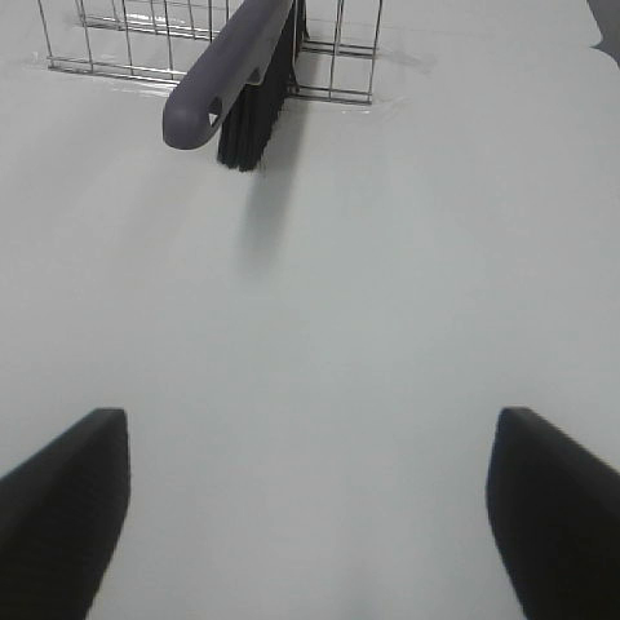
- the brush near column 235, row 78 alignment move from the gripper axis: Left: 3.0 centimetres and up: 5.6 centimetres
